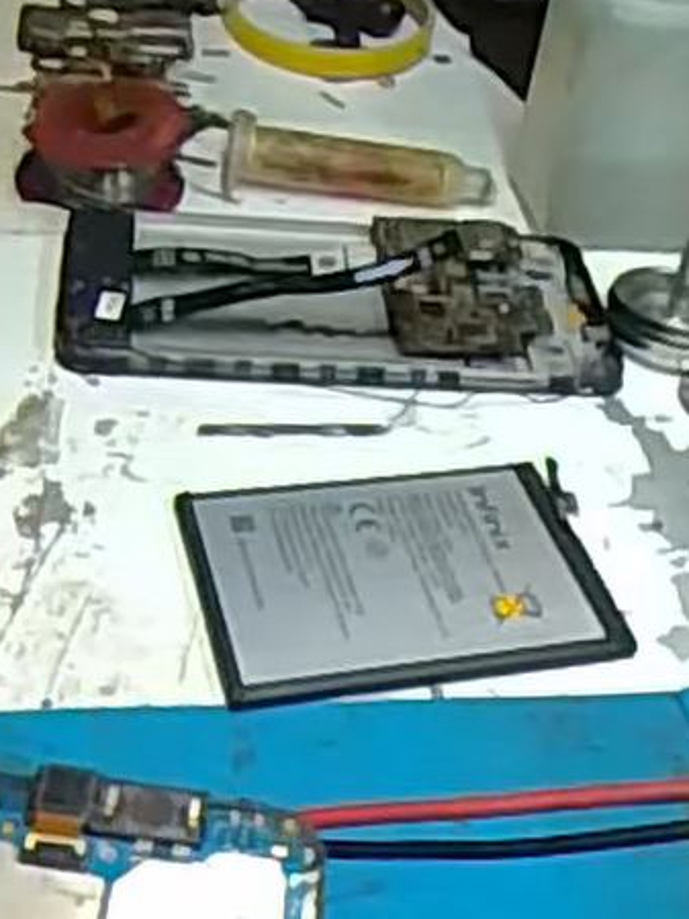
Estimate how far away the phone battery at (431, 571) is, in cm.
34.5
